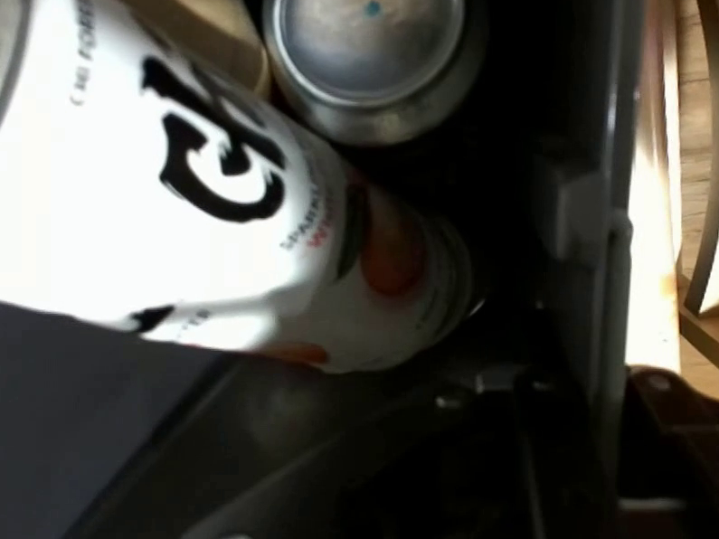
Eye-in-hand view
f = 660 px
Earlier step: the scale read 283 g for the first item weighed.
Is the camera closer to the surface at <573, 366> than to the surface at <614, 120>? no
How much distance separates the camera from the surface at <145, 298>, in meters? 0.130m
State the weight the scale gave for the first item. The scale read 283 g for the first item.
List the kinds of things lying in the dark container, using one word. Cans
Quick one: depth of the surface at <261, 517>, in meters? 0.091m
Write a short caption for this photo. Drink cans in a dark container
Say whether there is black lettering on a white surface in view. Yes, there is.
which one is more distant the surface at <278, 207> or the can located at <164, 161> the surface at <278, 207>
